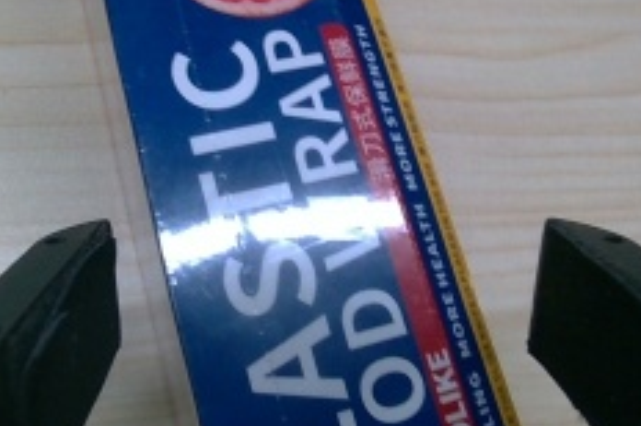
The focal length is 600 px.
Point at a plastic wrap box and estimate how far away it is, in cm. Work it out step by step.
Pixel: (305, 219)
Edges: (160, 256), (440, 189)
Span in pixels = √((440 − 160)² + (256 − 189)²) = 288 px
Actual span ≈ 4.8 cm
Depth = focal length × actual span ÷ span in pixels = 600 × 4.8 ÷ 288 = 10.0 cm
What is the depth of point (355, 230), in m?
0.094
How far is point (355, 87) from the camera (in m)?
0.101
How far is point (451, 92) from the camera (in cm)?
17.5
